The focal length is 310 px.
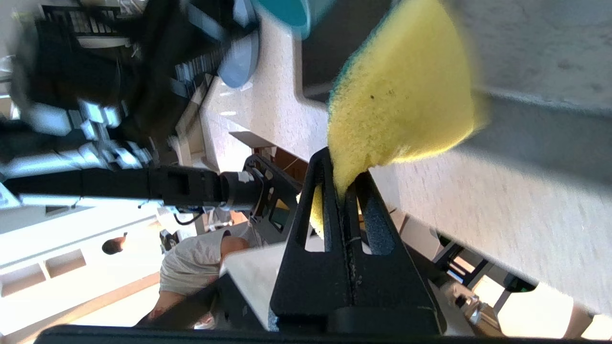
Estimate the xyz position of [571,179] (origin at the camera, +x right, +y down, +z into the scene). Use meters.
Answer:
(0.213, 0.008, 0.247)

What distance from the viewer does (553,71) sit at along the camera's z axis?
36.9cm

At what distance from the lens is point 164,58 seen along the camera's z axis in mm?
255

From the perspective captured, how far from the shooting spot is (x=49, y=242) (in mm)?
2932

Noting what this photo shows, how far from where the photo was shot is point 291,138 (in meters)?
0.553

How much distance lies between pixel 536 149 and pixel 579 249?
0.097 meters

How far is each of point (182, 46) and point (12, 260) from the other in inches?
149.60

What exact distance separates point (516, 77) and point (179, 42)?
0.391m

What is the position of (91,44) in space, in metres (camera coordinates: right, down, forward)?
(-0.170, -0.099, 0.240)

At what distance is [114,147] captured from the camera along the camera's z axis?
0.955ft

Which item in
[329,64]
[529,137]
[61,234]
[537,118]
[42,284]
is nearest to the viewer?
[529,137]

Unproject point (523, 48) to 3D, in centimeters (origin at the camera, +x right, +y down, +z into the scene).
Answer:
(26.6, -14.9, 37.6)

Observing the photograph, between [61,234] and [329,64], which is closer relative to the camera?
[329,64]

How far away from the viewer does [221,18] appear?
250 millimetres

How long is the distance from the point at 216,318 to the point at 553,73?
1.591 feet

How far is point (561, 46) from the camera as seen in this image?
0.359 m

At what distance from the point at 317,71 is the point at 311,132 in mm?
108

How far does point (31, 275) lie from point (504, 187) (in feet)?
16.891

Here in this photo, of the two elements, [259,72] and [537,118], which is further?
[259,72]

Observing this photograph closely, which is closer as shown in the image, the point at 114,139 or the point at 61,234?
the point at 114,139

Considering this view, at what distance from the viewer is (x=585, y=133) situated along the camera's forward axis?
1.080 feet

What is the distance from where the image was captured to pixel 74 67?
23.2 cm

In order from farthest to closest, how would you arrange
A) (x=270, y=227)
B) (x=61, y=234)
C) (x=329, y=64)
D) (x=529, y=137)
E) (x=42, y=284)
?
(x=42, y=284) → (x=61, y=234) → (x=270, y=227) → (x=329, y=64) → (x=529, y=137)
